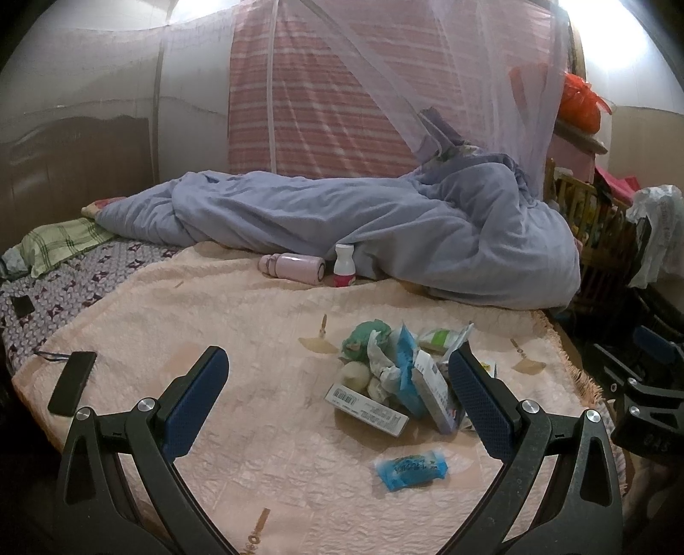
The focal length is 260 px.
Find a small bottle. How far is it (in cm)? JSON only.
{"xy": [302, 268], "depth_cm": 59.5}
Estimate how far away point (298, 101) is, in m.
1.307
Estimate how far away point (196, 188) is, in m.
0.847
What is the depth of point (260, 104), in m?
1.311
